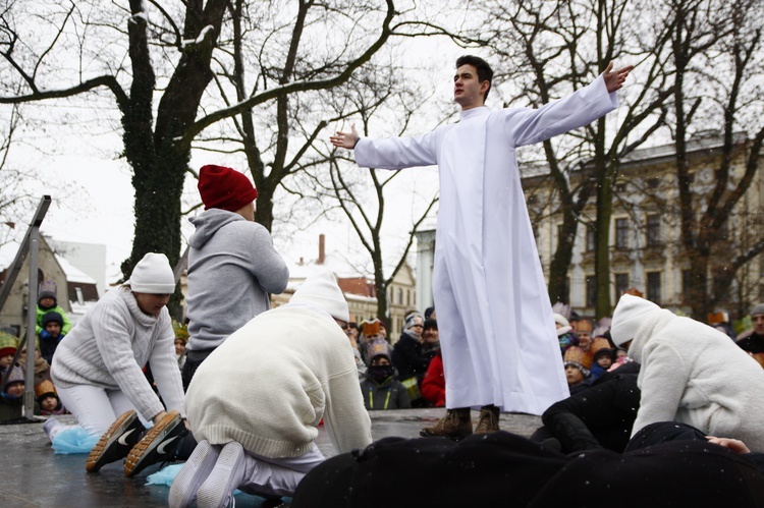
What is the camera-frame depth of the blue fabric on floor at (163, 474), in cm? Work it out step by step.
Opposite edges: (145, 485), (184, 464)
Real span across the line of sight ≈ 20.1 cm
Span in pixels = √((184 - 145)² + (485 - 464)²) = 44 px
Focal length ≈ 850 px
Distance from the camera = focal length · real span / span in pixels = 850 · 20.1 / 44 = 388.3 cm
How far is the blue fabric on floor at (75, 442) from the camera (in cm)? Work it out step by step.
Opposite edges: (52, 439), (99, 439)
Real span across the line of sight ≈ 27.8 cm
Span in pixels = 99 - 52 = 47 px
Distance from the camera = focal length · real span / span in pixels = 850 · 27.8 / 47 = 502.8 cm
